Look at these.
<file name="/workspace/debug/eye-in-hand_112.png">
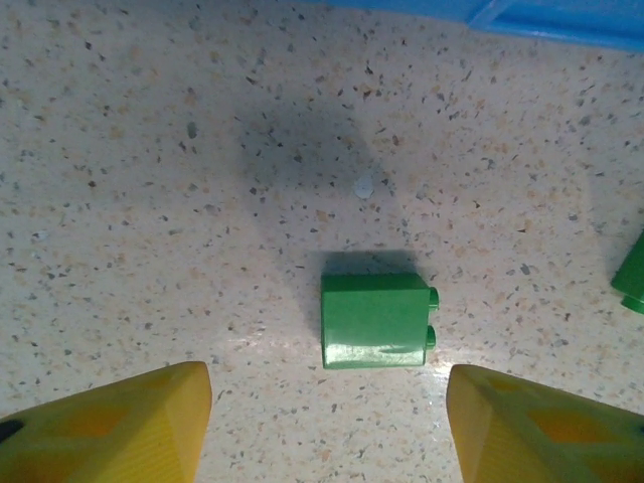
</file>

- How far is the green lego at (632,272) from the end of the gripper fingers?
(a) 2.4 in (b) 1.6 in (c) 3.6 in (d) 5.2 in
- d
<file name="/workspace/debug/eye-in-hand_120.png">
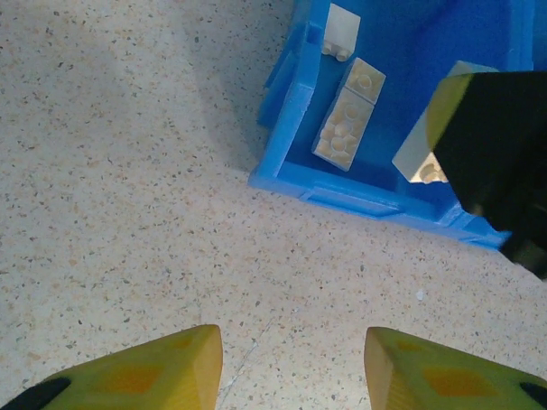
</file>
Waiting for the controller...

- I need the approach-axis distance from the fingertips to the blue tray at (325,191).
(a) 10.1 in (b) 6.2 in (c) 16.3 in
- b
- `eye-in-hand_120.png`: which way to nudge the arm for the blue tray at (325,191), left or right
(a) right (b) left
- a
